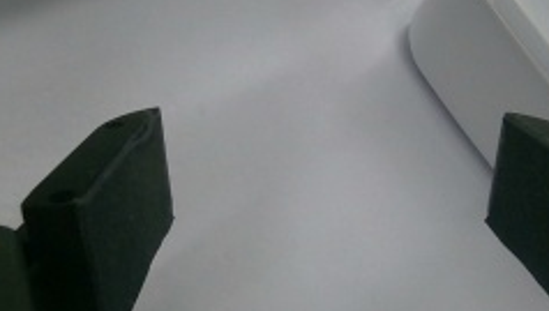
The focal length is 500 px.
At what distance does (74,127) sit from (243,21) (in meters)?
0.075

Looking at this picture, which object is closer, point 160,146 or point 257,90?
point 160,146

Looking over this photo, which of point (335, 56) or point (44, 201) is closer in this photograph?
point (44, 201)

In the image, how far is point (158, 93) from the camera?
17.7cm

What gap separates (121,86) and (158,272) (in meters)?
0.065

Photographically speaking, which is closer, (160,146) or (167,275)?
(160,146)

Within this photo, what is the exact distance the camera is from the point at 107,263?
0.078 meters

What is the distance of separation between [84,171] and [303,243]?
0.104m

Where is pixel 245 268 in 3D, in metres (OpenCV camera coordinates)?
(-0.009, 0.037, 0.163)

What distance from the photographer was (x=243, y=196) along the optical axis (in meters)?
0.172

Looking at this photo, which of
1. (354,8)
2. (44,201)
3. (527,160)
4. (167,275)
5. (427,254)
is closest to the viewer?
(44,201)

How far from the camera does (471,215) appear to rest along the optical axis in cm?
19.3

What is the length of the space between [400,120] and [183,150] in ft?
0.287

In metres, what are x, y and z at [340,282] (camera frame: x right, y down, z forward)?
(0.023, 0.043, 0.170)

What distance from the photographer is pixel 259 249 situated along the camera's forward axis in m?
0.166

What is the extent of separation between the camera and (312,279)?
0.167 metres

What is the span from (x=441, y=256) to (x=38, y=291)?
14.8 centimetres

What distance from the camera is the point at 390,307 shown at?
171 mm

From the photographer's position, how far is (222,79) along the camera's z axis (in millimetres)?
186

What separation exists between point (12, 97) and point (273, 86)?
0.088 meters

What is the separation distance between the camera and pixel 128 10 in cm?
18.5

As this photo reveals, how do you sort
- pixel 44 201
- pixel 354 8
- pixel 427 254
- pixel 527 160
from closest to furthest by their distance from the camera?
pixel 44 201, pixel 527 160, pixel 427 254, pixel 354 8

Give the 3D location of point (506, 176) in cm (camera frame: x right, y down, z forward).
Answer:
(4.7, 0.4, 10.0)
